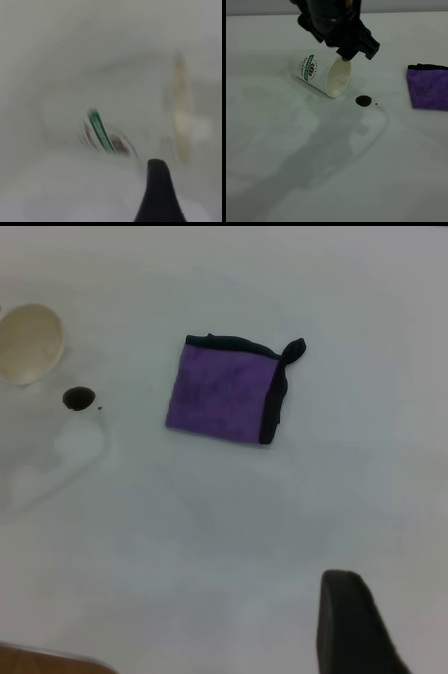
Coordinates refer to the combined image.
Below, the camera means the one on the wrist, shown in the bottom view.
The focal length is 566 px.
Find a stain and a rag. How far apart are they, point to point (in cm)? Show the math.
Stain: pixel (78, 399), depth: about 59.8 cm
Rag: pixel (227, 395), depth: about 58.0 cm
Offset across the image: about 15.6 cm
Depth offset = 59.8 - 58.0 = 1.8 cm
Total distance = sqrt(offset across the image^2 + depth offset^2) = sqrt(15.6^2 + 1.8^2) = 15.7 cm
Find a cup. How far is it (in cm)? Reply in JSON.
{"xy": [21, 342], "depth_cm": 61.2}
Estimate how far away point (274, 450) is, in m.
0.55
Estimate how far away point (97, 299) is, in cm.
67.5
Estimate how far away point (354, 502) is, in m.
0.52
